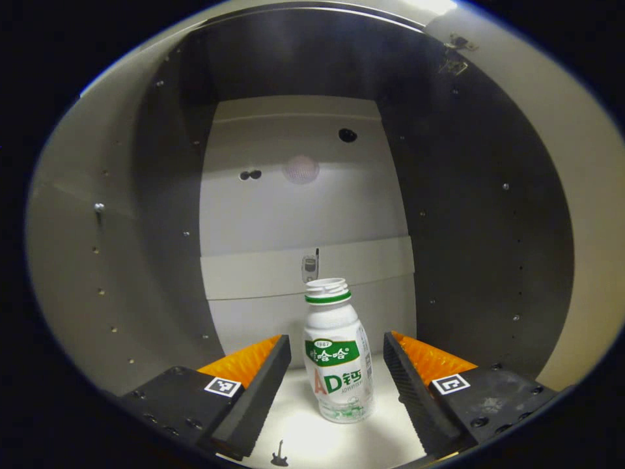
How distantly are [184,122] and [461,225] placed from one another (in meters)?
0.415

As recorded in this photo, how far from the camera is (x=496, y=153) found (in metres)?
0.136

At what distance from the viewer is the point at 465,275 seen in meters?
0.210

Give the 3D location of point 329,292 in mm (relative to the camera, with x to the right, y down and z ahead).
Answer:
(14, 55, 165)

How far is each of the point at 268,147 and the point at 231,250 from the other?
8.39 inches

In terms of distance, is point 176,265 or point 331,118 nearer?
point 176,265

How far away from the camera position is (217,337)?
11.00 inches

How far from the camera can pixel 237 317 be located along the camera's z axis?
292 millimetres

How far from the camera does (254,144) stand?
1.117 feet

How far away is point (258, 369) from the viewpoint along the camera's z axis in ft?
0.325

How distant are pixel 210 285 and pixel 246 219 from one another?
132mm

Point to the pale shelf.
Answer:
[309,446]

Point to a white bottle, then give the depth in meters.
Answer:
[338,355], 0.149 meters

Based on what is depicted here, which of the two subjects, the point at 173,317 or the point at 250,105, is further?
the point at 250,105

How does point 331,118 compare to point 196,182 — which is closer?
point 196,182

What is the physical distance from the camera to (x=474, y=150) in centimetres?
16.6

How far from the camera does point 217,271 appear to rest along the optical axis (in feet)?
0.976

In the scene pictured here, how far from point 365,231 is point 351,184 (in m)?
0.097

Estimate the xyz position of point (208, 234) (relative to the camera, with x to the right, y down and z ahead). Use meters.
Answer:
(-0.168, 0.000, 0.307)
